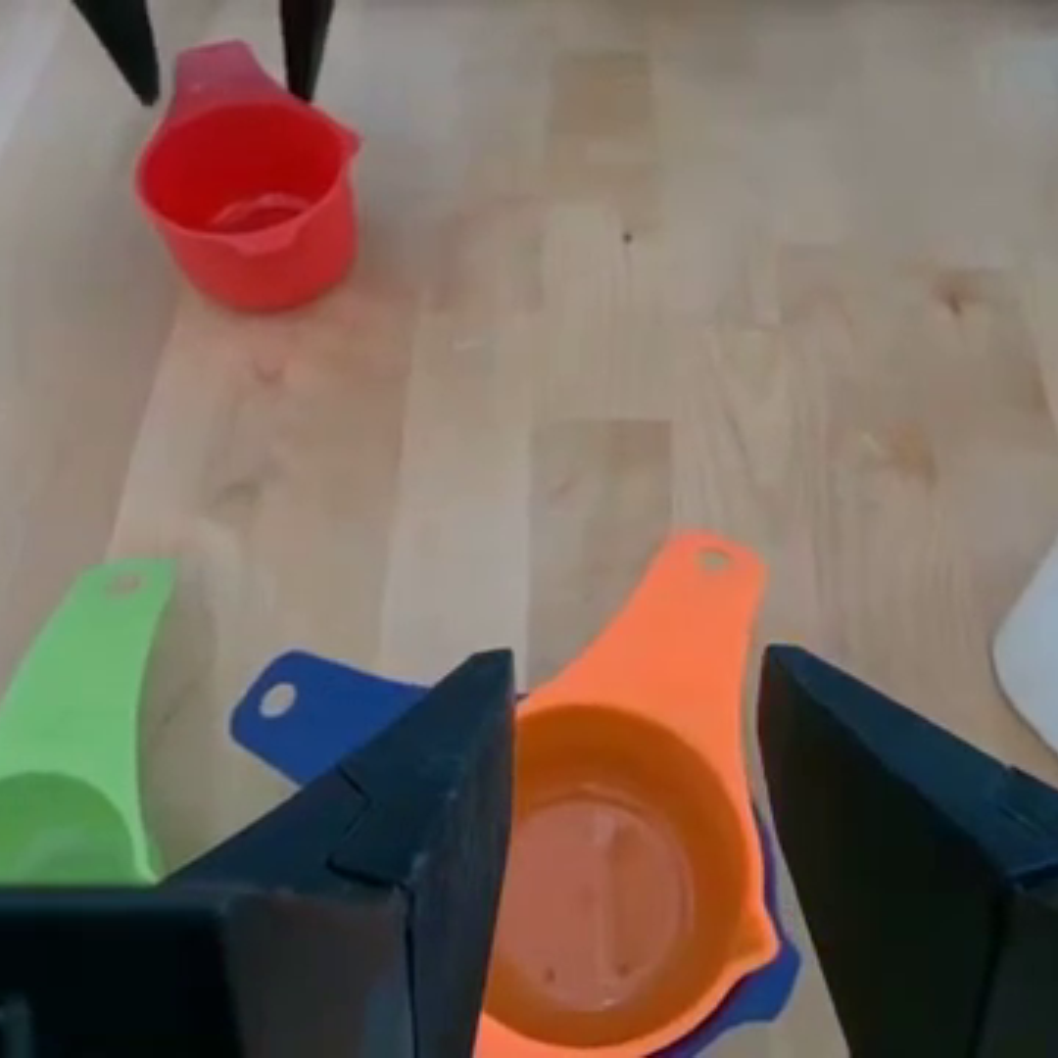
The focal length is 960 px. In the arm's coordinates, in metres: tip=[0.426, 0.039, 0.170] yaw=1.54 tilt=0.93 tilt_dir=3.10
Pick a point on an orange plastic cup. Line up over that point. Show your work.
Orange plastic cup: pixel (612, 868)
Spot straight below the gripper: (600, 958)
Gap right in the image ≈ 0.003 m
Gap up in the image ≈ 0.021 m
Image right, in the arm's axes = (cos(yaw), sin(yaw)) = (cos(1.54), sin(1.54)) = (0.031, 1.000)
Image up, in the arm's axes = (-sin(yaw), cos(yaw)) = (-1.000, 0.031)
Move = gap right × image right + gap up × image up = 0.003 × (0.031, 1.000) + 0.021 × (-1.000, 0.031) = (-0.021, 0.004) m
Goal = tip + move = (0.426, 0.039) + (-0.021, 0.004) = (0.405, 0.043) m
Distance to move = √((-0.021)² + 0.004²) = 0.021 m
Lined up already (within 0.02 m)? 0.021 ≥ 0.02, so no
